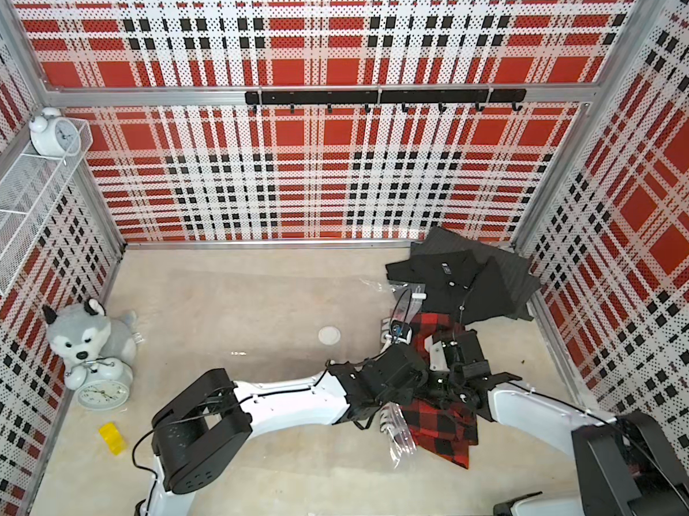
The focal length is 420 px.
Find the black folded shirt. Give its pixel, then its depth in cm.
(465, 279), 111.2 cm
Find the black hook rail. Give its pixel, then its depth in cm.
(478, 97), 89.9 cm
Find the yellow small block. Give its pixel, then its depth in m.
(115, 441), 0.840 m
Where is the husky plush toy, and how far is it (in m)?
(83, 332), 0.824 m
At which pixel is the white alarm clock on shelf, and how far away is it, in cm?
(54, 134), 81.0 cm
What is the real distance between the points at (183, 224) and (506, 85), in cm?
89.2
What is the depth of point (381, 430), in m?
0.864
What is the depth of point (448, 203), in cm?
119.4
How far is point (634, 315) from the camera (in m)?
0.851
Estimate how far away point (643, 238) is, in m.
0.830
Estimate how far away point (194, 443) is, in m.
0.492
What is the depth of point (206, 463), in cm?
46.9
